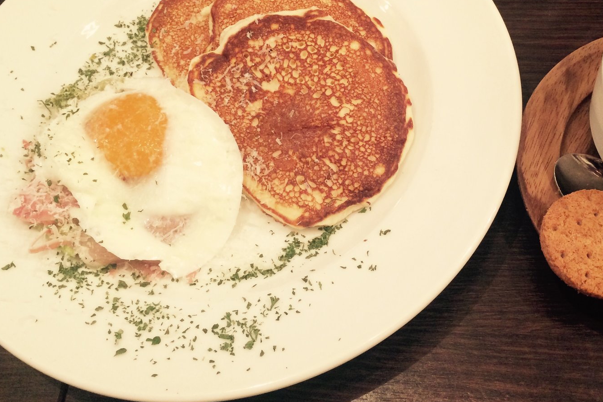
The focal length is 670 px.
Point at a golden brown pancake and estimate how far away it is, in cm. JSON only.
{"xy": [307, 114], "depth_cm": 32.4}
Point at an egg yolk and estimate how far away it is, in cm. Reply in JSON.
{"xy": [130, 133], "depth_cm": 32.1}
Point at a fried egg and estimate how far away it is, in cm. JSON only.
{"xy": [148, 172], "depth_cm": 31.8}
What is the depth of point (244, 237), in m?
0.312
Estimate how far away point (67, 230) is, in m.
0.307
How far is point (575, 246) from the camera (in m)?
0.261
